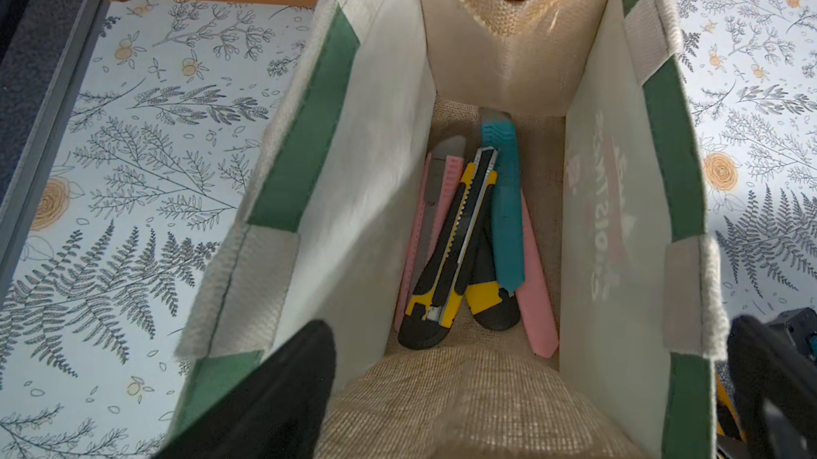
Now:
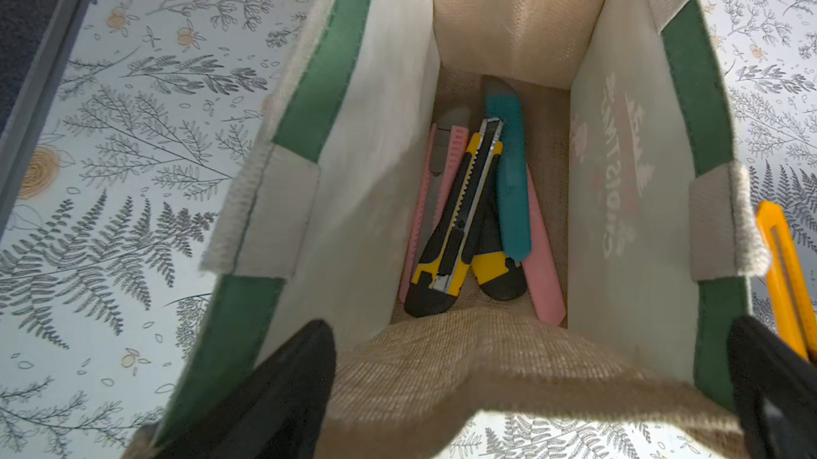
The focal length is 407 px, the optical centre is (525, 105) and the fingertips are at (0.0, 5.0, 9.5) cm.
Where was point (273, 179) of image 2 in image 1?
[248, 258]
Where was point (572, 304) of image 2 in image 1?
[564, 336]
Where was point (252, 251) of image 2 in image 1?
[227, 331]
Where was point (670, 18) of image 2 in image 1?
[651, 74]
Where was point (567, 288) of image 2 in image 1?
[559, 319]
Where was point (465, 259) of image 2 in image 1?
[458, 289]
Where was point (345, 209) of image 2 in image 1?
[329, 265]
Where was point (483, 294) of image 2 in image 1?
[477, 323]
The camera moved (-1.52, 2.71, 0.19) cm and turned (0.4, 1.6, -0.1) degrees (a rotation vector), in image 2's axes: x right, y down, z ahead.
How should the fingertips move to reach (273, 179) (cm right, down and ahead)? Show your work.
Match in image 1: (248, 258)
Lens distortion: small
Without the rotation = (248, 258) rotated by (-0.4, -1.6, 0.1) degrees = (230, 264)
Parallax in y = 264 - 179 = 85 px
Pixels from centre = 264 - 105 = 159 px
Depth = (focal length × move down - pixels from centre × move ahead) / parallax = (407 × 2.71 - 159 × 0.19) / 85 = (1102.97 - 30.21) / 85 = 1072.76 / 85 = 12.6 cm
Right of the camera = (x - centre x) × depth / focal length = (273 - 525) × 12.6 / 407 = -7.8 cm
Down from the camera = (y - centre y) × depth / focal length = (179 - 105) × 12.6 / 407 = 2.3 cm
Offset = (right, down, depth) - fingertips = (-7.8, 2.3, 12.6) - (0.0, 5.0, 9.5) = (-7.8, -2.7, 3.1) cm
Between the fingers? no
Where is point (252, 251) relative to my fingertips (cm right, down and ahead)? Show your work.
Match in image 1: (227, 331)
Lens distortion: small
Without the rotation = (227, 331) rotated by (-0.4, -1.6, 0.1) degrees = (208, 339)
Parallax in y = 339 - 251 = 88 px
Pixels from centre = 339 - 105 = 234 px
Depth = (focal length × move down - pixels from centre × move ahead) / parallax = (407 × 2.71 - 234 × 0.19) / 88 = (1102.97 - 44.46) / 88 = 1058.51 / 88 = 12.0 cm
Right of the camera ≈ -8.1 cm
Down from the camera ≈ 4.0 cm
Offset = (right, down, depth) - fingertips = (-8.1, 4.0, 12.0) - (0.0, 5.0, 9.5) = (-8.1, -1.0, 2.5) cm
Between the fingers? no
